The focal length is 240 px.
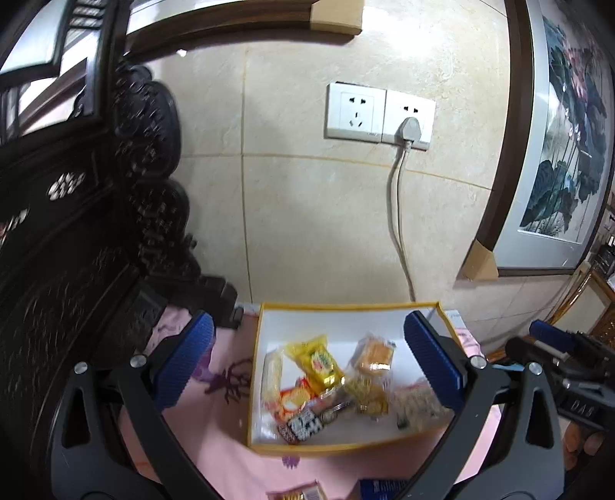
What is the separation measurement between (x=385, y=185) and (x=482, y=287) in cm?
41.5

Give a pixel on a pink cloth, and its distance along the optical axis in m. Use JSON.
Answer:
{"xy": [215, 423], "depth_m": 0.274}

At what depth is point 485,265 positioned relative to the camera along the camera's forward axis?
38.9 centimetres

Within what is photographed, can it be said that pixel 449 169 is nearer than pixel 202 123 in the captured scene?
No

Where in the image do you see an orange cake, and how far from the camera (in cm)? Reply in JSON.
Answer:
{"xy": [375, 352], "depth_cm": 38.0}

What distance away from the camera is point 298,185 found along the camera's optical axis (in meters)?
0.376

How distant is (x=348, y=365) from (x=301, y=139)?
39.3cm

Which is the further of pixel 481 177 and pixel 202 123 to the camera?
pixel 481 177

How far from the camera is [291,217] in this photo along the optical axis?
407 mm

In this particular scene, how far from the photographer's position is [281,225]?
16.34 inches

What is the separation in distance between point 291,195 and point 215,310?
0.256 m

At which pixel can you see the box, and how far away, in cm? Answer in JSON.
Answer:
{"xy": [257, 384], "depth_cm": 26.7}

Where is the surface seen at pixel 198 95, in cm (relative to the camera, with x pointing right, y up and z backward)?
(-17.2, 23.7, -29.2)

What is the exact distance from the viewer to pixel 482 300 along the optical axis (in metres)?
0.520

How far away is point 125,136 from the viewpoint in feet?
0.795

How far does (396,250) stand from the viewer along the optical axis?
0.438 metres

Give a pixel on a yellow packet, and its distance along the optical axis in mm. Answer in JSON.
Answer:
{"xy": [317, 361], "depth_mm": 361}

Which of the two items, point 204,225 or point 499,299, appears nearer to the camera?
point 204,225

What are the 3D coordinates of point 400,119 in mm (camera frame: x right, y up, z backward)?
(143, 190, -304)

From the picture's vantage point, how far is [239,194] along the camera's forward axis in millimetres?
385

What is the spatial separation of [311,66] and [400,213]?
274mm
